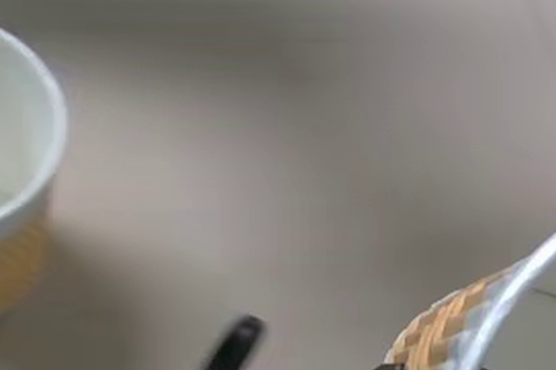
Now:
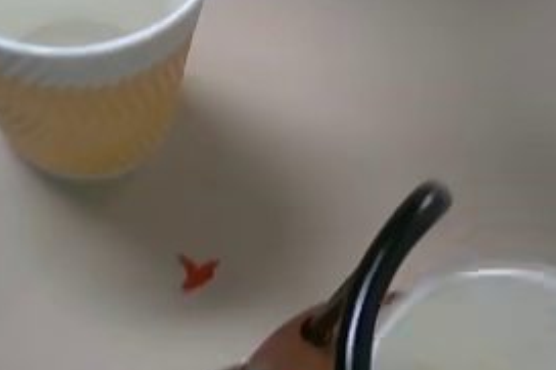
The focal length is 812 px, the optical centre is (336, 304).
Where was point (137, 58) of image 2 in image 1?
[0, 228]
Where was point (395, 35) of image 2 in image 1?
[236, 167]
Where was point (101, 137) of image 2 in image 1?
out of view
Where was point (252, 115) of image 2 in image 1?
[115, 249]
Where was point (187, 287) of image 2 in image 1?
out of view
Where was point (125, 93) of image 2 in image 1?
out of view
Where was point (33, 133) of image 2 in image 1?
out of view
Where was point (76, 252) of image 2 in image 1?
out of view
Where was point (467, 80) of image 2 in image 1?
[302, 199]
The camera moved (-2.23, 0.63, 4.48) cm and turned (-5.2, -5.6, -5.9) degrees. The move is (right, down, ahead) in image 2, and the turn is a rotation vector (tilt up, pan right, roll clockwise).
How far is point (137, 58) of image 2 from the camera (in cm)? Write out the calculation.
Match in image 1: (0, 228)
Lens distortion: small
Without the rotation = (0, 228) rotated by (5.2, 5.6, 5.9) degrees = (98, 127)
Disparity in y = 127 - 58 = 69 px
Pixels from centre = 127 - 304 = -177 px
Depth = (focal length · move down - pixels from centre · move ahead) / disparity = (812 · 0.63 - (-177) · 4.48) / 69 = (511.56 - (-792.96)) / 69 = 1304.52 / 69 = 18.9 cm
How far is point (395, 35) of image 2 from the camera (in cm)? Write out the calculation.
Match in image 1: (236, 167)
Lens distortion: small
Without the rotation = (236, 167) rotated by (5.2, 5.6, 5.9) degrees = (333, 85)
Disparity in x = 333 - 395 = -62 px
Pixels from centre = 333 - 336 = -3 px
Depth = (focal length · move right - pixels from centre · move ahead) / disparity = (812 · (-2.23) - (-3) · 4.48) / (-62) = (-1810.76 - (-13.44)) / (-62) = -1797.32 / (-62) = 29.0 cm
